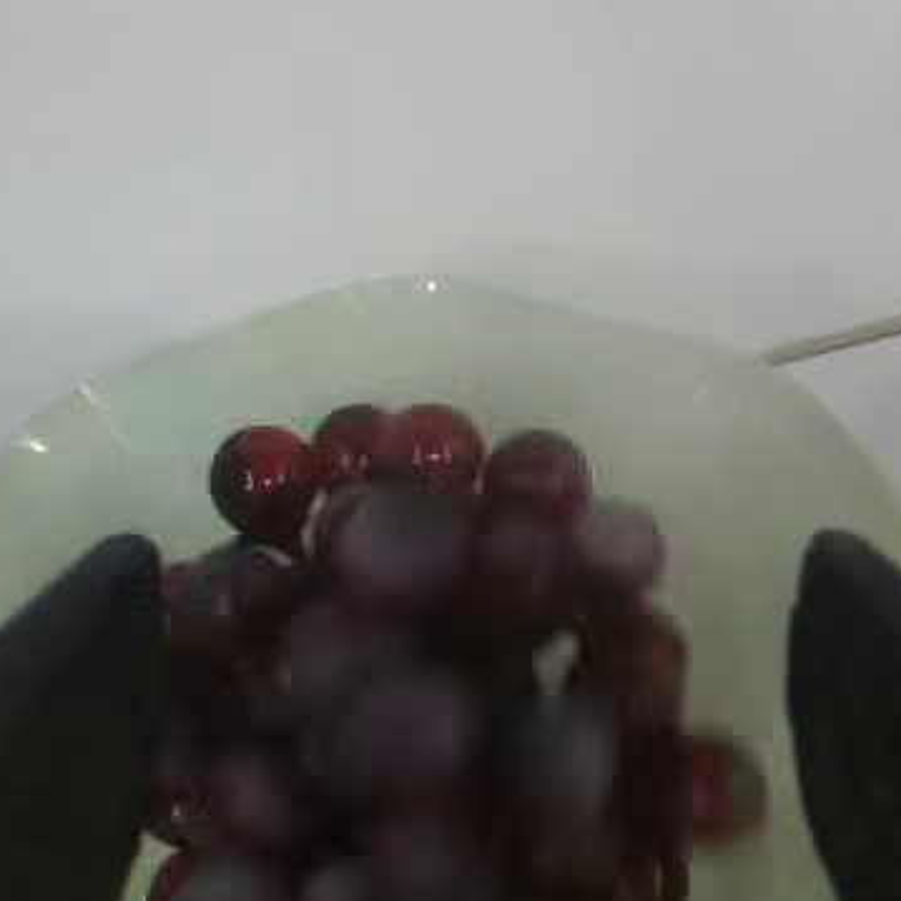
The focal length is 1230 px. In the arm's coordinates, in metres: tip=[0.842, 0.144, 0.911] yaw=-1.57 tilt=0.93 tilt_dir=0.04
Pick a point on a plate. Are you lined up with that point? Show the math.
Plate: at (688, 427)
Going straight down, the gripper lands at: (505, 846)
Offset right in the picture ≈ 0.041 m
Offset up in the picture ≈ 0.080 m
Picture right, in the arm's axes = (cos(yaw), sin(yaw)) = (cos(-1.57), sin(-1.57)) = (0.001, -1.000)
Picture up, in the arm's axes = (-sin(yaw), cos(yaw)) = (1.000, 0.001)
Move = offset right * picture right + offset up * picture up = 0.041 * (0.001, -1.000) + 0.080 * (1.000, 0.001) = (0.080, -0.041) m
Goal = tip + move = (0.842, 0.144) + (0.080, -0.041) = (0.922, 0.103) m
Length of the move = sqrt(0.080^2 + (-0.041)^2) = 0.090 m
Lined up (within 0.02 m)? 0.090 >= 0.02, so no
